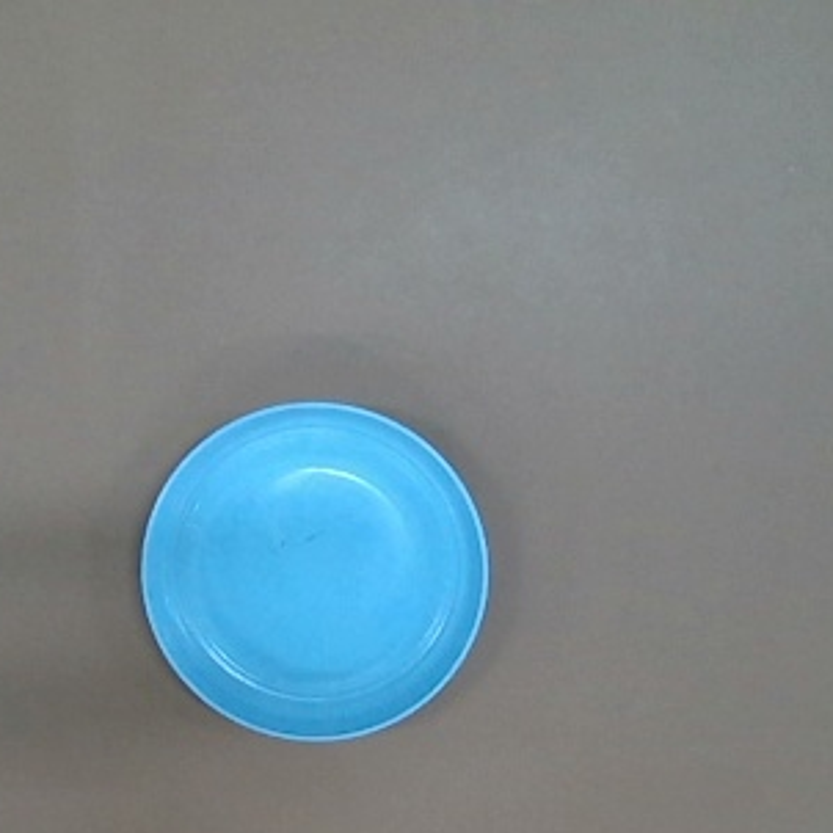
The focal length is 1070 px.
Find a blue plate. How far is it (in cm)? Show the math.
Location: (318, 575)
Opposite edges: (139, 572), (489, 572)
Apparent span = 489 - 139 = 350 px
Real span ≈ 20.0 cm
Depth = focal length × real span / apparent span = 1070 × 20.0 / 350 = 61.1 cm
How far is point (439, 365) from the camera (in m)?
0.607
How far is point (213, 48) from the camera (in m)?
0.575
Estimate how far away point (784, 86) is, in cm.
57.0
